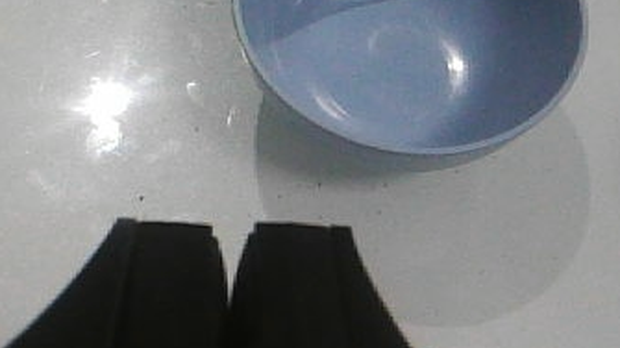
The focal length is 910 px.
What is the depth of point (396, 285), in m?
0.349
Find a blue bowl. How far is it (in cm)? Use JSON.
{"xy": [408, 12], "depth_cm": 40.6}
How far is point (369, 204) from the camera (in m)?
0.366
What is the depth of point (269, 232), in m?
0.113
